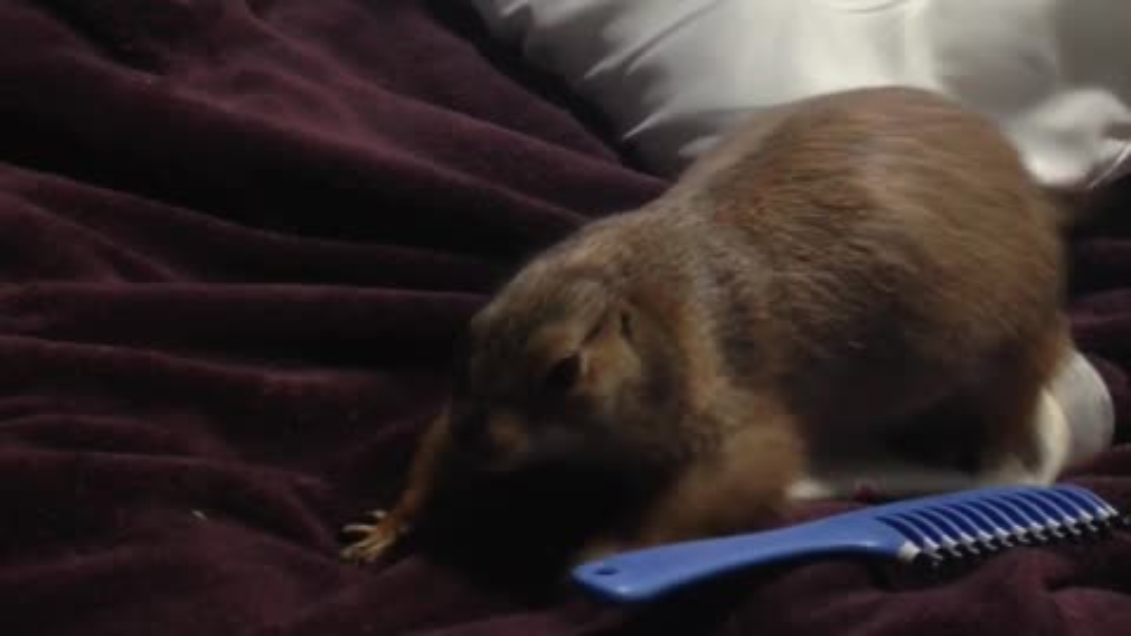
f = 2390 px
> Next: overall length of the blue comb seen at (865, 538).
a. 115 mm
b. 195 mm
b
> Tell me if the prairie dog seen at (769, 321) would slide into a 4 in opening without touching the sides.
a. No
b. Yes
a
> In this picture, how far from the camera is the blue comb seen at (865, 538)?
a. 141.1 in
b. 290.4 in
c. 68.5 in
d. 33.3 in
d
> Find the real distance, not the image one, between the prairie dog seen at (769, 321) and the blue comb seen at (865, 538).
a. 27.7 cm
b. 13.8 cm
b
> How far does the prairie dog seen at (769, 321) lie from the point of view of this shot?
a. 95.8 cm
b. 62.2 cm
a
